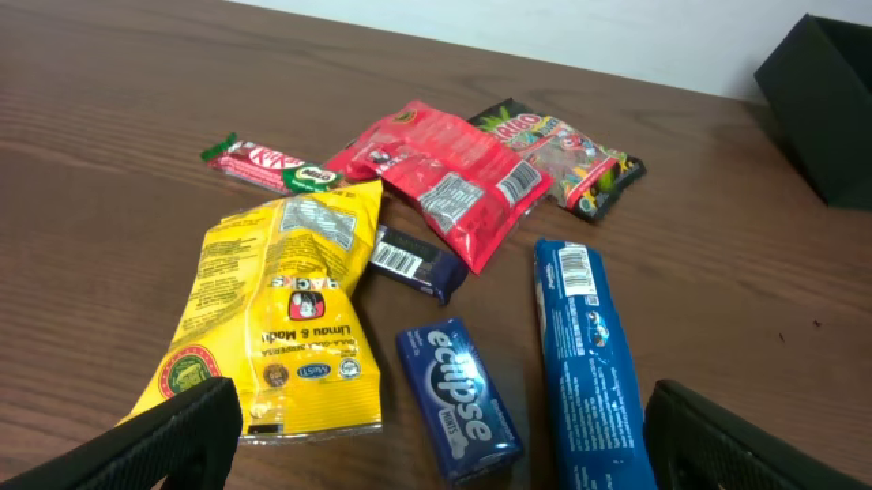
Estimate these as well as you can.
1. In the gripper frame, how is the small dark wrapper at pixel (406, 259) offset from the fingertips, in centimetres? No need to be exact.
Using the gripper's own axes, the move from the fingertips to the small dark wrapper at pixel (406, 259) is 2 cm to the left, 6 cm down and 18 cm forward.
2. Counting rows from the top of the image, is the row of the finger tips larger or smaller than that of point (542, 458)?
The row number is smaller for the finger tips.
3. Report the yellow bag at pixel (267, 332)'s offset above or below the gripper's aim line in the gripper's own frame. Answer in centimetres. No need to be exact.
The up/down offset of the yellow bag at pixel (267, 332) from the tool axis, in the gripper's frame, is 5 cm down.
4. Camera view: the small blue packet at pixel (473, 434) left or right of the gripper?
Right, as far as I can tell.
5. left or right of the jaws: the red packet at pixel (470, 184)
Right, no doubt.
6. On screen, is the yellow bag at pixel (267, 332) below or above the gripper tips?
The yellow bag at pixel (267, 332) appears above the gripper tips in the camera image.
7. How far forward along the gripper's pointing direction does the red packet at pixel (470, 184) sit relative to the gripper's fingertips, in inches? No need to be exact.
9 in more.
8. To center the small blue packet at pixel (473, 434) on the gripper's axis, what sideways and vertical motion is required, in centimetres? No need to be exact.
In the gripper frame, pointing the fingers straight at the small blue packet at pixel (473, 434) calls for a shift of 2 cm to the right and 10 cm down.
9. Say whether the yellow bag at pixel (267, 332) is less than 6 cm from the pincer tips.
no
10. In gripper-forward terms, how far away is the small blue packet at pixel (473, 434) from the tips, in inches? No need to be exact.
Roughly 3 in ahead of the tips.
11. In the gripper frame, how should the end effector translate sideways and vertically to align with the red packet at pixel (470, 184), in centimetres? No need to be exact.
To center the red packet at pixel (470, 184) on the tool axis, the gripper moves 2 cm to the right and 3 cm down.
